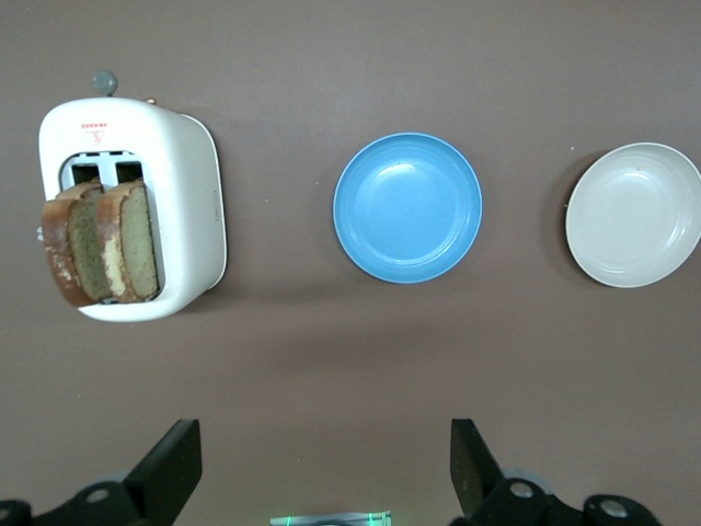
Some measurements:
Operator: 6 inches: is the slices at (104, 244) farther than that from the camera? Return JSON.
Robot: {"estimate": true}
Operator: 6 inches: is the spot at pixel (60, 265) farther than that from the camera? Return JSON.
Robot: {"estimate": true}
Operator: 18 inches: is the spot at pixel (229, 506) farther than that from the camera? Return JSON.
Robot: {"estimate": true}
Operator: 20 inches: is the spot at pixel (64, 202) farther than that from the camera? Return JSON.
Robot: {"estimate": false}
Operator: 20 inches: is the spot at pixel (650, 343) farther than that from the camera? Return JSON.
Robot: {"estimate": true}
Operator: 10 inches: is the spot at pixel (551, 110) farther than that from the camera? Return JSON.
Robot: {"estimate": true}
